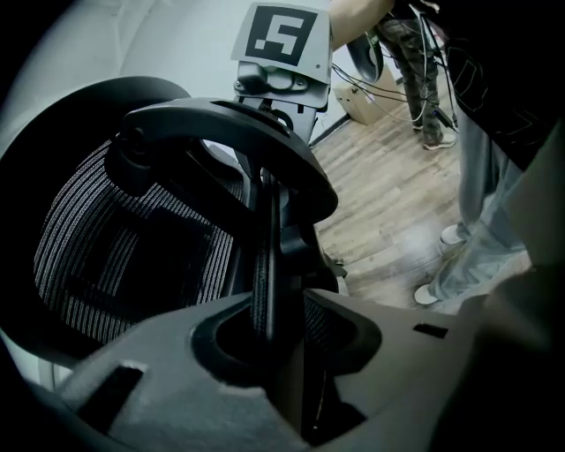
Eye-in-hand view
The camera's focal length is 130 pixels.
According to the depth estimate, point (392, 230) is 76.4 centimeters from the camera.
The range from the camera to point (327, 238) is 115.7 centimeters.
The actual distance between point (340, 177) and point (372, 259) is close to 91.9 centimeters.
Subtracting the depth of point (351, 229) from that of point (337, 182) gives 31.8 centimeters.
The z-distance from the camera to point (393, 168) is 89.5 centimeters.
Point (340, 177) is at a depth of 132.8 centimeters.
